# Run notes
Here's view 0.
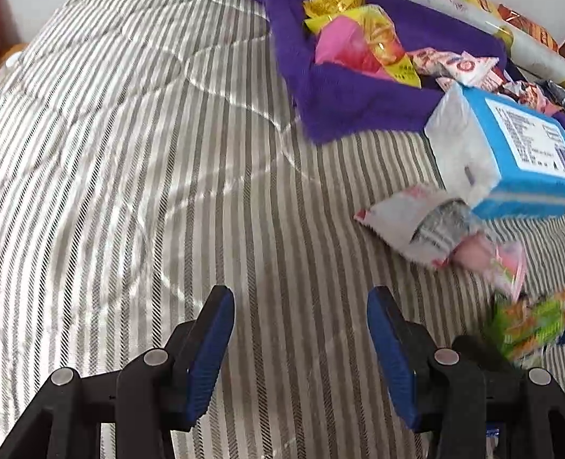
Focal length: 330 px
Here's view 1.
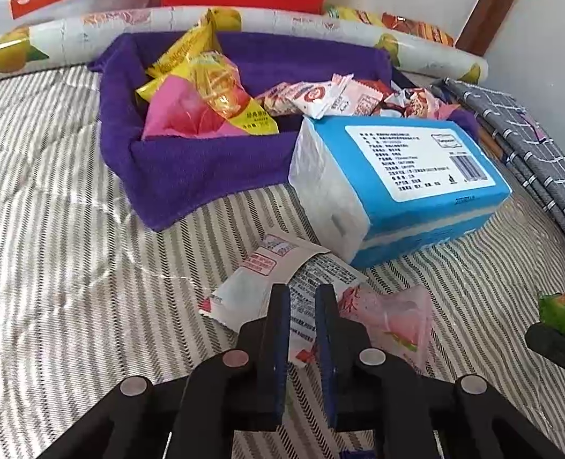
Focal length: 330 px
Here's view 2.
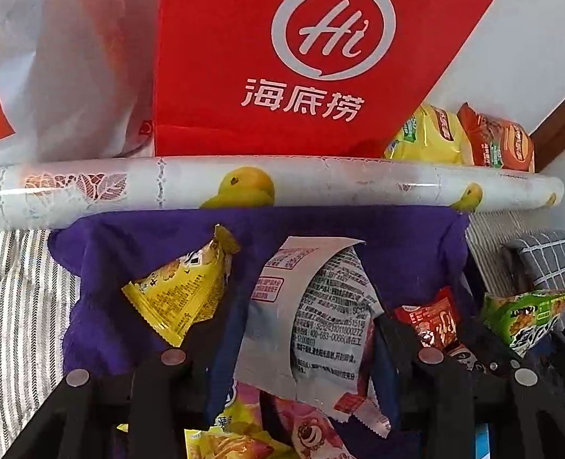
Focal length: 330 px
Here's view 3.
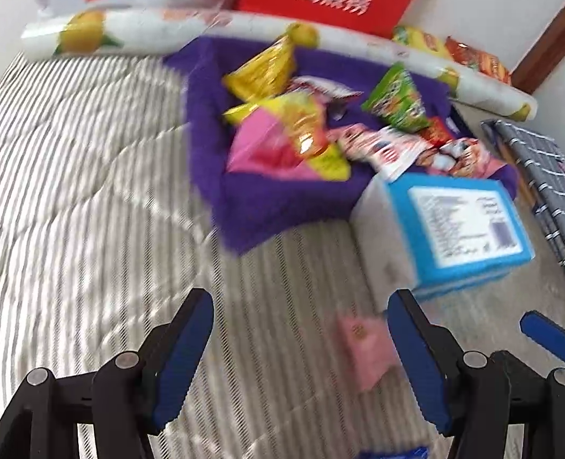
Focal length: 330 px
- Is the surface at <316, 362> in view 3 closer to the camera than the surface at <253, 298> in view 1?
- No
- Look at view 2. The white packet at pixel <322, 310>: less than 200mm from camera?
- Yes
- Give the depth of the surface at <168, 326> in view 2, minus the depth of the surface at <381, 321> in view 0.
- 100mm
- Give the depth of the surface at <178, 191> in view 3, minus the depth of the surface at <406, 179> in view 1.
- 62mm
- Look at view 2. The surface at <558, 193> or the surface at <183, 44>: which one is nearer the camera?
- The surface at <183, 44>
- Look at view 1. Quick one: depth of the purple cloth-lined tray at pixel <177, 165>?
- About 185mm
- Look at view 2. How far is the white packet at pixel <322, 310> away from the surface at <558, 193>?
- About 535mm
